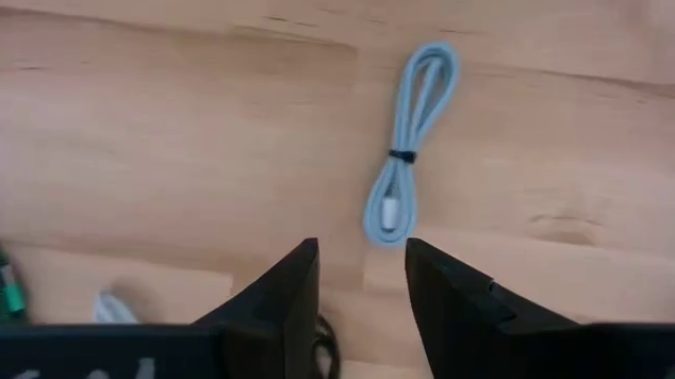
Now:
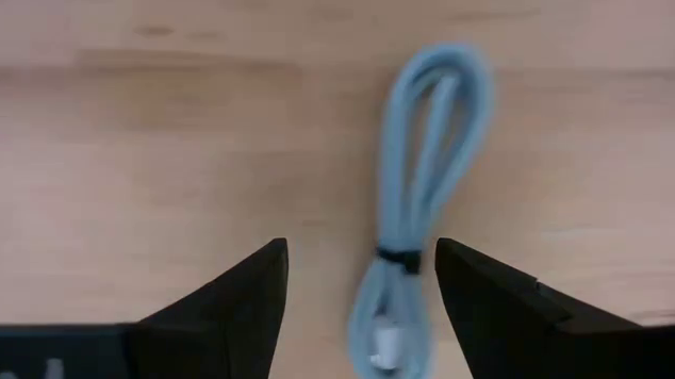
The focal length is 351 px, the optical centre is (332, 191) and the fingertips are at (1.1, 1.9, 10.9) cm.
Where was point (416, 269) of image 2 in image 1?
[412, 161]
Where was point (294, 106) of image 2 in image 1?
[349, 72]
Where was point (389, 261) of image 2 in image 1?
[396, 158]
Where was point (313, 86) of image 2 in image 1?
[361, 61]
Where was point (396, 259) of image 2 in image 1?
[400, 156]
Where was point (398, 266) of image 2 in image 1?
[401, 161]
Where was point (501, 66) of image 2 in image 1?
[466, 59]
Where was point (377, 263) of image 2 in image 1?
[389, 160]
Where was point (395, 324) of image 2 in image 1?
[395, 195]
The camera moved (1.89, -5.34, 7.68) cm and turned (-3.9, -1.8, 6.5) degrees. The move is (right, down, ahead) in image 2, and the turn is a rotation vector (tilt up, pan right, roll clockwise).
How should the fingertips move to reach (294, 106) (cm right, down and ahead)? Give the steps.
Match in image 1: (349, 72)
Lens distortion: small
Corrected for the turn = (349, 72) rotated by (3.9, 1.8, -6.5) degrees = (345, 43)
Disparity in y = 43 - 106 = -63 px
Pixels from centre = 43 - 191 = -148 px
Depth = (focal length × move down - pixels from centre × move ahead) / disparity = (351 × (-5.34) - (-148) × 7.68) / (-63) = (-1874.34 - (-1136.64)) / (-63) = -737.7 / (-63) = 11.7 cm
Right of the camera = (x - centre x) × depth / focal length = (294 - 332) × 11.7 / 351 = -1.3 cm
Down from the camera = (y - centre y) × depth / focal length = (106 - 191) × 11.7 / 351 = -2.8 cm
Offset = (right, down, depth) - fingertips = (-1.3, -2.8, 11.7) - (1.1, 1.9, 10.9) = (-2.4, -4.7, 0.8) cm
Would closing now pinch that exact spot? no
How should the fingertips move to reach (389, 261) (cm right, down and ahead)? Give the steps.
Match in image 1: (396, 158)
Lens distortion: small
Corrected for the turn = (396, 158) rotated by (3.9, 1.8, -6.5) degrees = (403, 126)
Disparity in y = 126 - 261 = -135 px
Pixels from centre = 126 - 191 = -65 px
Depth = (focal length × move down - pixels from centre × move ahead) / disparity = (351 × (-5.34) - (-65) × 7.68) / (-135) = (-1874.34 - (-499.2)) / (-135) = -1375.14 / (-135) = 10.2 cm
Right of the camera = (x - centre x) × depth / focal length = (389 - 332) × 10.2 / 351 = 1.7 cm
Down from the camera = (y - centre y) × depth / focal length = (261 - 191) × 10.2 / 351 = 2.0 cm
Offset = (right, down, depth) - fingertips = (1.7, 2.0, 10.2) - (1.1, 1.9, 10.9) = (0.6, 0.1, -0.7) cm
Would closing now pinch that exact spot? yes
